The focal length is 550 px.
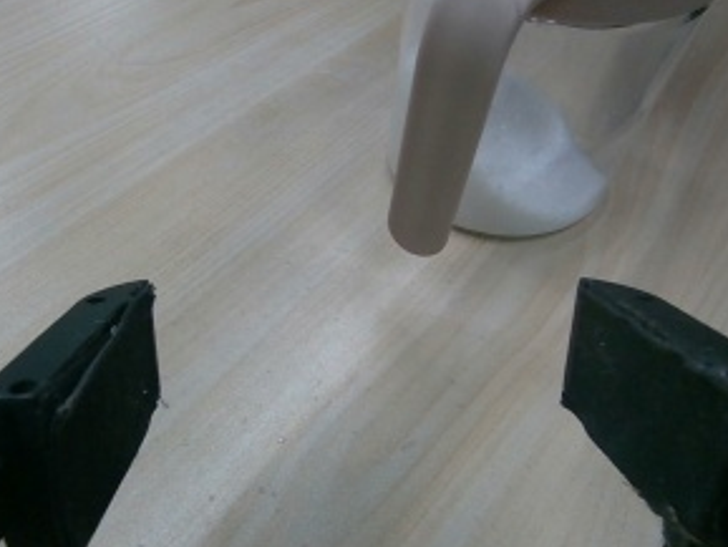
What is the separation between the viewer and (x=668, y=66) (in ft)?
0.52

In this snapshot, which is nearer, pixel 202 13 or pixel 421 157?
pixel 421 157

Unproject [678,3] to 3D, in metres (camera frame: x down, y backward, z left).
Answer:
(-0.060, -0.126, -0.069)

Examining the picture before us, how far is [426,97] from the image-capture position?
0.12 metres

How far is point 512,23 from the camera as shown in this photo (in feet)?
0.36

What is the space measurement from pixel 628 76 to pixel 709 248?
0.266 feet

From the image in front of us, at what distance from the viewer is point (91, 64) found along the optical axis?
0.783ft

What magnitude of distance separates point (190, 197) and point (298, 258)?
4.8cm

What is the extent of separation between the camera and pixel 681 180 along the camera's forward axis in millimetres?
216

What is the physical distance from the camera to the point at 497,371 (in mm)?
160

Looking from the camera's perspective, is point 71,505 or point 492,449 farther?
point 492,449

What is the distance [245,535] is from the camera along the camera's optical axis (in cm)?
12.7

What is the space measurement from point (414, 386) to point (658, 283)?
0.09 m

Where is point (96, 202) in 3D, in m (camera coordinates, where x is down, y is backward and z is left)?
(-0.025, -0.188, 0.096)

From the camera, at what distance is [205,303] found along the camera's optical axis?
166mm

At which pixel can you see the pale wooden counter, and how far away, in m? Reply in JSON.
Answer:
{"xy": [39, 144], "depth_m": 0.204}

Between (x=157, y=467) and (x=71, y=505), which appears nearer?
(x=71, y=505)

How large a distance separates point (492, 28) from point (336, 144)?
113 mm

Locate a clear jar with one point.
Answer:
[542,144]
